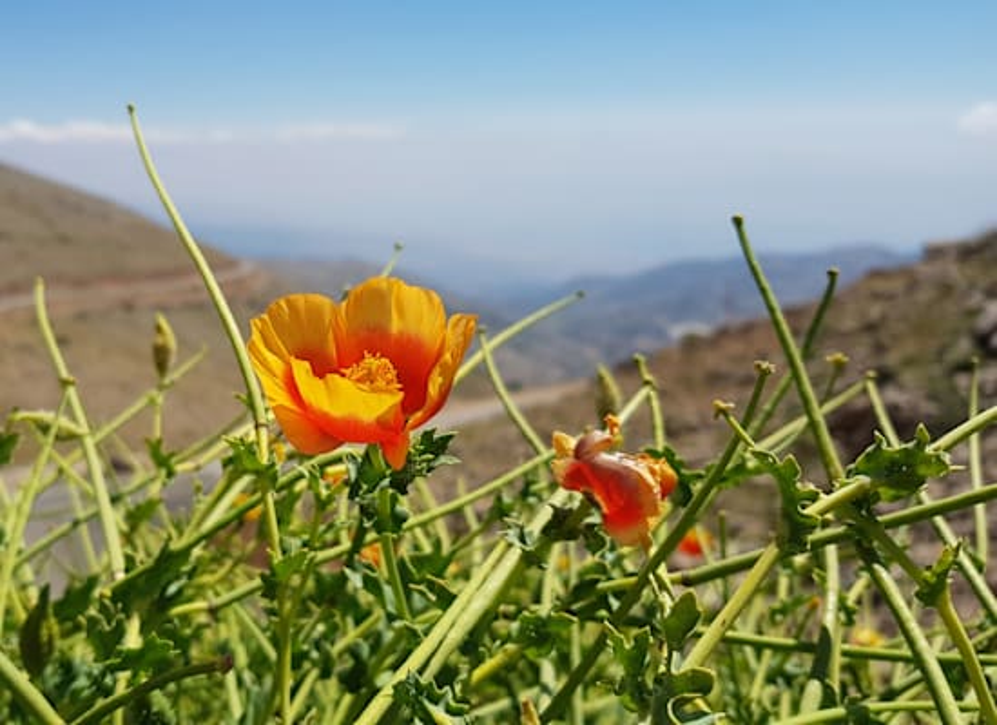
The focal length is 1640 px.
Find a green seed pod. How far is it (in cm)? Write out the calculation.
Position in the image: (164, 347)
Edge pixels: (158, 312), (164, 376)
Apparent span = √((164 − 158)² + (376 − 312)²) = 64 px
Real span ≈ 2.6 cm
Depth = focal length × real span / apparent span = 1640 × 2.6 / 64 = 66.6 cm
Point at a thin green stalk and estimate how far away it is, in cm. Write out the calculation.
Position in the image: (212, 294)
Edge pixels: (129, 106), (267, 457)
Apparent span = √((267 − 129)² + (457 − 106)²) = 377 px
Real span ≈ 10.8 cm
Depth = focal length × real span / apparent span = 1640 × 10.8 / 377 = 47.0 cm
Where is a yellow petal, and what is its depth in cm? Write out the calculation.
Position in the image: (445, 368)
Edge pixels: (417, 426), (468, 316)
Apparent span = √((468 − 417)² + (426 − 316)²) = 121 px
Real span ≈ 3.3 cm
Depth = focal length × real span / apparent span = 1640 × 3.3 / 121 = 44.7 cm
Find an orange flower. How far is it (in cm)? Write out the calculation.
Position in the image: (358, 365)
Edge pixels: (260, 379), (470, 343)
Apparent span = √((470 − 260)² + (379 − 343)²) = 213 px
Real span ≈ 6.1 cm
Depth = focal length × real span / apparent span = 1640 × 6.1 / 213 = 47.0 cm
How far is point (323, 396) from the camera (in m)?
0.435
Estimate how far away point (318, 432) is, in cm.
43.3
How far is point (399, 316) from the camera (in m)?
0.481
